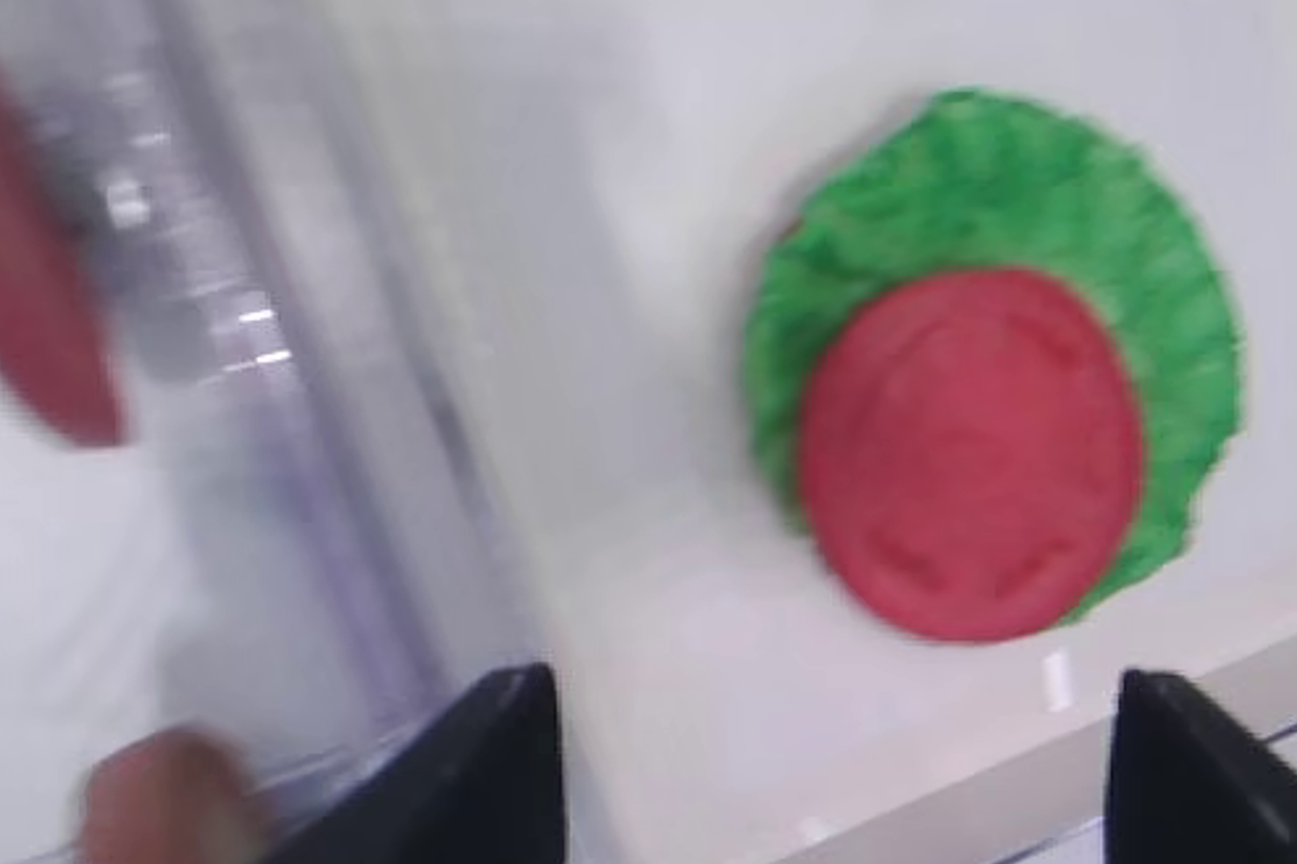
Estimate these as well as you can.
Operator: Could you tell me the width of the red tomato slice at (970, 442)? Measure in centimeters.
Robot: 7.1
Operator: What distance separates the red tomato slice at (970, 442) from the camera? Measure in centimeters.
Robot: 25.0
